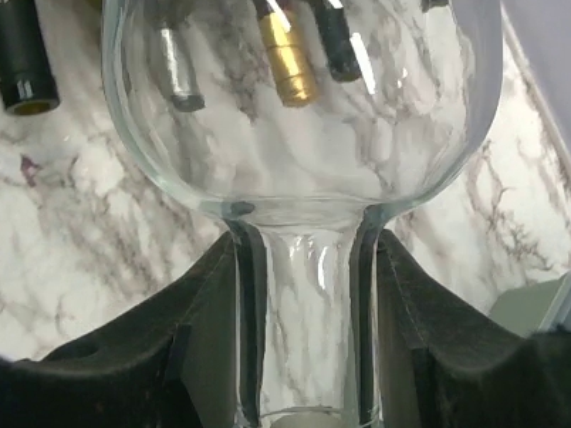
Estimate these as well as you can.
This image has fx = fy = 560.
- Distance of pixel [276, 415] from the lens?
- 0.118 meters from the camera.
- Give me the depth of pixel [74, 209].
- It's 0.460 meters away.
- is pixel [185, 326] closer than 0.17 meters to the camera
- yes
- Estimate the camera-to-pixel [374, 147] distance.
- Maybe 0.102 meters.
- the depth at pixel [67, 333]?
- Maybe 0.448 meters.
